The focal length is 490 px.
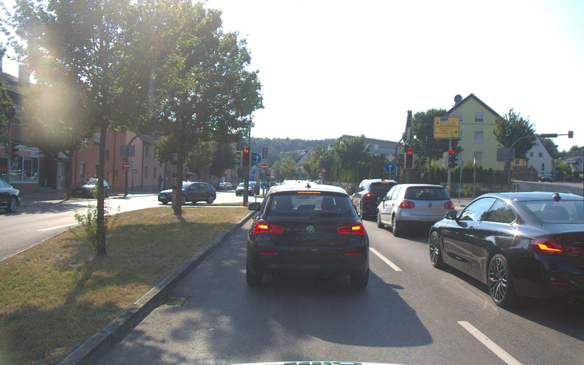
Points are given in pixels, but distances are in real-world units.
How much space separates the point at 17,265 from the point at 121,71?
345 centimetres

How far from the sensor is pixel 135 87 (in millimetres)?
8206

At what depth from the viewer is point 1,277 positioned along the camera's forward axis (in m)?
6.79

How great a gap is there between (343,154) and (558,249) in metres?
57.8

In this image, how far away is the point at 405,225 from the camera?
13.7 m

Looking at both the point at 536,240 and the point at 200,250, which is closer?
the point at 536,240

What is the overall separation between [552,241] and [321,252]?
2.73 m

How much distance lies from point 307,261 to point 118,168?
5310 centimetres

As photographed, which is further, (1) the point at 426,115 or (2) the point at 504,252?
(1) the point at 426,115

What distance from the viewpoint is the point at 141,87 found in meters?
7.95

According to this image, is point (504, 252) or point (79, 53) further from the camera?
point (79, 53)

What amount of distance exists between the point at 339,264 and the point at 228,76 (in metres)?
13.4

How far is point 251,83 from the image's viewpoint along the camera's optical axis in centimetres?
1818

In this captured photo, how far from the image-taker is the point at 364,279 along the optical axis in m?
6.99

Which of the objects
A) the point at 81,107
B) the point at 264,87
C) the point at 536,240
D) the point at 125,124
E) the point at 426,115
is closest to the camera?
the point at 536,240

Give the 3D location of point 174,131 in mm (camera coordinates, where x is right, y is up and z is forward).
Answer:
(-4335, 1611, 17396)

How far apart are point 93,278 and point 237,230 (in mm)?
8468

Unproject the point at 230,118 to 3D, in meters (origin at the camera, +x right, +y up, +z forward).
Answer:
(-2.40, 2.11, 17.76)

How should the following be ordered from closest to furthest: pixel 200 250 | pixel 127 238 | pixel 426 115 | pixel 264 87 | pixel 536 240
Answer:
1. pixel 536 240
2. pixel 200 250
3. pixel 127 238
4. pixel 264 87
5. pixel 426 115

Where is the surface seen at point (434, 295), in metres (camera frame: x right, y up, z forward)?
(1.88, -1.51, 6.72)

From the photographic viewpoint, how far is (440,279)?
776 centimetres

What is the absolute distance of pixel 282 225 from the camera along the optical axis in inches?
261

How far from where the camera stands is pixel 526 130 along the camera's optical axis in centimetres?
5869
